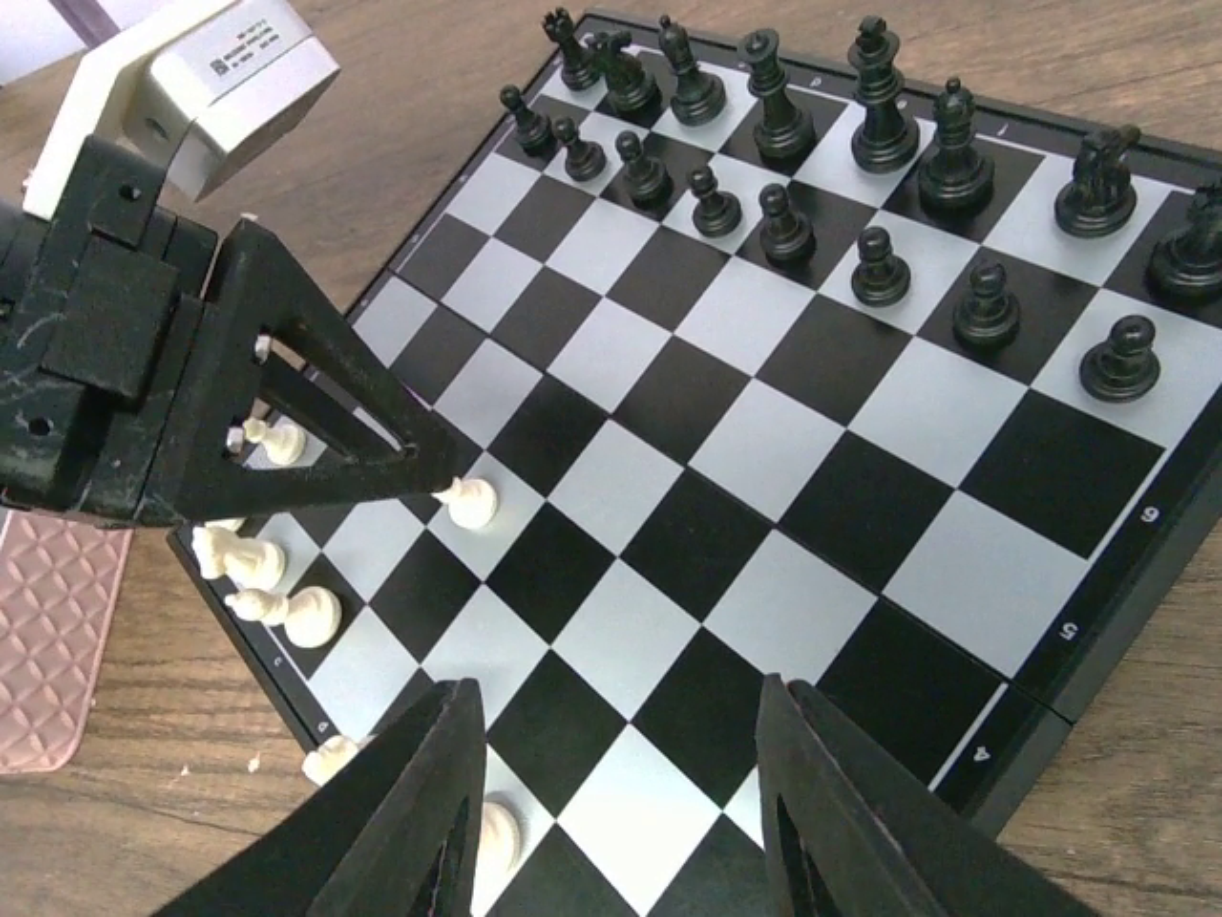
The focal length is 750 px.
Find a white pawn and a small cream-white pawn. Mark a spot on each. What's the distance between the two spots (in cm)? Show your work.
White pawn: at (472, 501), depth ≈ 23.5 cm
Small cream-white pawn: at (252, 562), depth ≈ 25.5 cm
Gap in the image plane ≈ 8.3 cm
Depth gap = 25.5 - 23.5 = 2.0 cm
Total distance = √(gap in the image plane² + depth gap²) = √(8.3² + 2.0²) = 8.5 cm
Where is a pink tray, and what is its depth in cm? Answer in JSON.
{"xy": [62, 568], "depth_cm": 30.3}
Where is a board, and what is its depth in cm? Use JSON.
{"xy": [757, 472], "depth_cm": 20.4}
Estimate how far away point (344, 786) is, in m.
0.065
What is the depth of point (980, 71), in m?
0.242
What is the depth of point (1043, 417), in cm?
17.9
